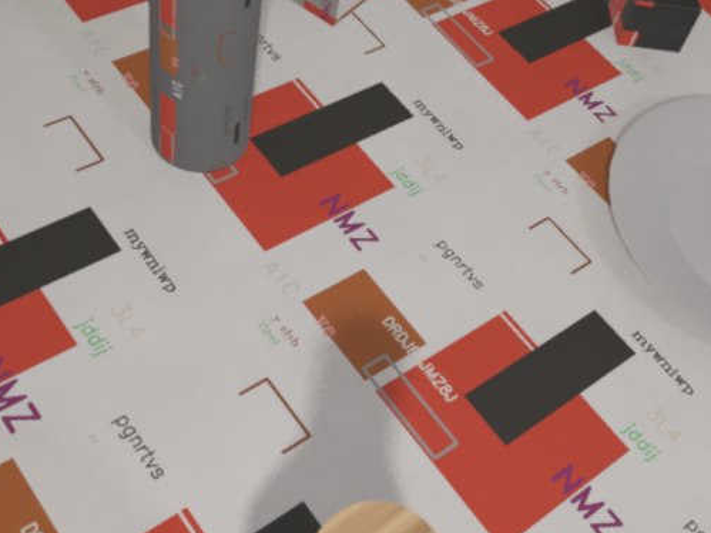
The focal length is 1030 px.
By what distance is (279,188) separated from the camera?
1.872 feet

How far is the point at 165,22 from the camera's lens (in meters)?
0.483

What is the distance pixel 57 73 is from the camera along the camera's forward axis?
1.951 feet

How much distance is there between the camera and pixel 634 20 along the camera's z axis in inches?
26.15

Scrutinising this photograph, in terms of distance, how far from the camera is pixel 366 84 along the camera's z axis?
2.054ft

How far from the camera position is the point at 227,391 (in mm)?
497

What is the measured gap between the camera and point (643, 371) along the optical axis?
0.537 metres
